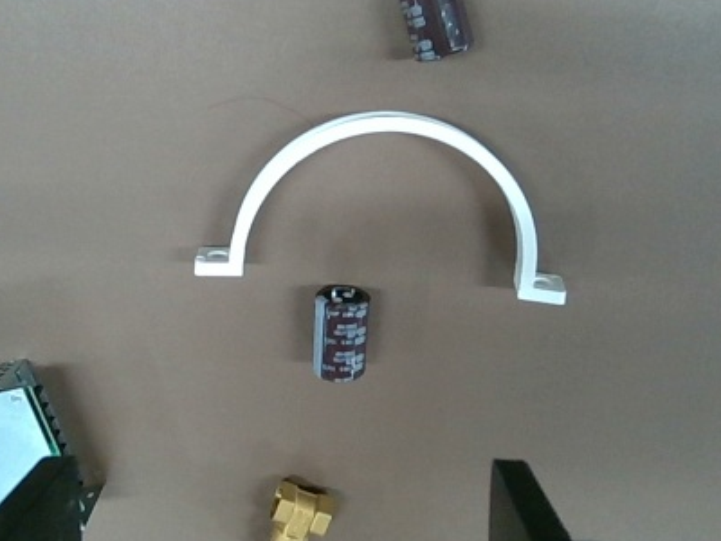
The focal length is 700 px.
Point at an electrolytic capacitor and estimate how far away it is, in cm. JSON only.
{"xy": [341, 305], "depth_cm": 37.2}
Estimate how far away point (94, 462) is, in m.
0.43
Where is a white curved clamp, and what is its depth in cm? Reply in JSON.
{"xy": [217, 260], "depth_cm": 36.7}
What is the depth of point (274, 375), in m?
0.42
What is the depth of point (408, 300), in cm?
40.0
